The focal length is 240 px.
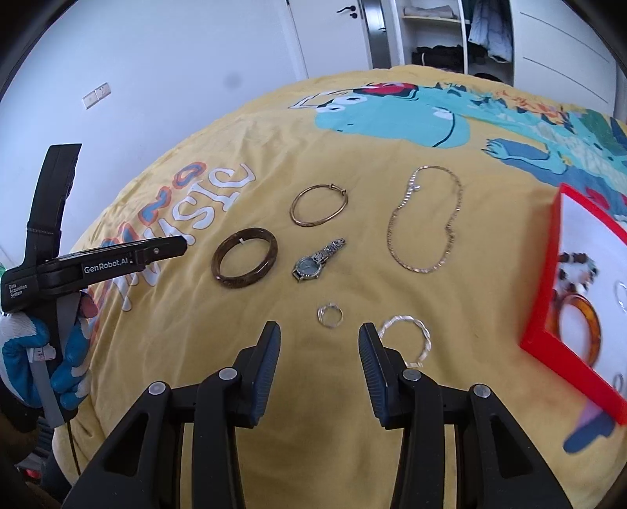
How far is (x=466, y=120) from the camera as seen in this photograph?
34.8cm

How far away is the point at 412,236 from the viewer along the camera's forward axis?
0.701 ft

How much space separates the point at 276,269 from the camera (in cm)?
22.6

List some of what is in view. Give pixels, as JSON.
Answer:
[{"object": "red tray", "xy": [544, 298]}, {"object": "amber bangle", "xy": [579, 325]}, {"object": "beaded bracelet", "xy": [578, 270]}]

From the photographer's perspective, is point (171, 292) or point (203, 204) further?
point (203, 204)

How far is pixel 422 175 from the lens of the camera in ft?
0.855

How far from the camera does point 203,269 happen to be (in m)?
0.240

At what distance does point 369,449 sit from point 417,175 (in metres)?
0.284

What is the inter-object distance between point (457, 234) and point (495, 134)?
0.977 ft

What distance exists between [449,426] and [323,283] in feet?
0.494

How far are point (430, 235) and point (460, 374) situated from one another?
0.424 feet

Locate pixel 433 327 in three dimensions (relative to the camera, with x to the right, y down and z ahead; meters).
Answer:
(0.084, 0.044, 0.160)

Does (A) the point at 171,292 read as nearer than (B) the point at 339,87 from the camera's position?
Yes

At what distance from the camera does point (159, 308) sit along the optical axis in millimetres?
216

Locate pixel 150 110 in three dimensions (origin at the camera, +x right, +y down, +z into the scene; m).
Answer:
(-1.018, -0.949, 0.960)

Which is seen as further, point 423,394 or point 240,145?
point 240,145

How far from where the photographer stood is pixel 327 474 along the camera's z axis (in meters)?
0.111

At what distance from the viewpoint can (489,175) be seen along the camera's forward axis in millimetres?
238
